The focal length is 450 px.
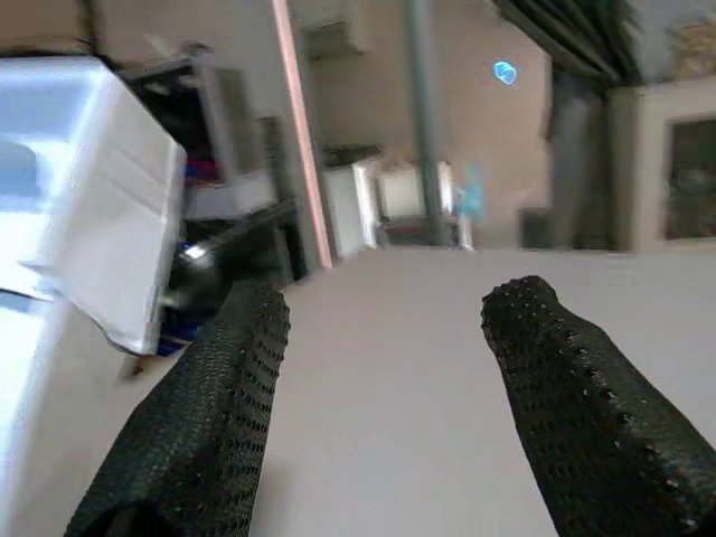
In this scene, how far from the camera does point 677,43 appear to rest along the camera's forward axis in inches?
39.73

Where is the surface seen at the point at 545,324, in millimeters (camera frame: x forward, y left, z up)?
(79, -33, -11)

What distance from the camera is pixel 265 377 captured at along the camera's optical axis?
8.4cm

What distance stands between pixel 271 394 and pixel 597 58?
129.9 centimetres

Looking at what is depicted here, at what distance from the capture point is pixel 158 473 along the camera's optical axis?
5.4 cm

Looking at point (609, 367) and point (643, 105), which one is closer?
point (609, 367)

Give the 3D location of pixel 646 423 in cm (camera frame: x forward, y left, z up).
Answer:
(5.8, -3.8, -2.1)

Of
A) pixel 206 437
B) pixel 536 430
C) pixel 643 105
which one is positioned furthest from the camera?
pixel 643 105

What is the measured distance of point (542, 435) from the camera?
79 mm

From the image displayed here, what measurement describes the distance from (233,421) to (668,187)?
1.177 metres

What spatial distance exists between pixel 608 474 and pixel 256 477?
0.053 meters

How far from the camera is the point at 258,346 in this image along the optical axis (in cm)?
8.0

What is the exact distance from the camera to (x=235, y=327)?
0.253ft

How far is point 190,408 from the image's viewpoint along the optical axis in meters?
0.061

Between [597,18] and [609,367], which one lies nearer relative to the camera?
[609,367]

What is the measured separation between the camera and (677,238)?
1.005 metres

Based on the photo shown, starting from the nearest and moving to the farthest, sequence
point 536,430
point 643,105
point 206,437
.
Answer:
point 206,437 < point 536,430 < point 643,105

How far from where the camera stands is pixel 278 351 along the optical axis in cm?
9.5

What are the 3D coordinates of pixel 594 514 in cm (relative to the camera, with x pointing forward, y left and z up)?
(6.4, -3.4, -3.6)

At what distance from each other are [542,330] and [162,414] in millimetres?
62

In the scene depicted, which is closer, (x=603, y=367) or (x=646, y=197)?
(x=603, y=367)
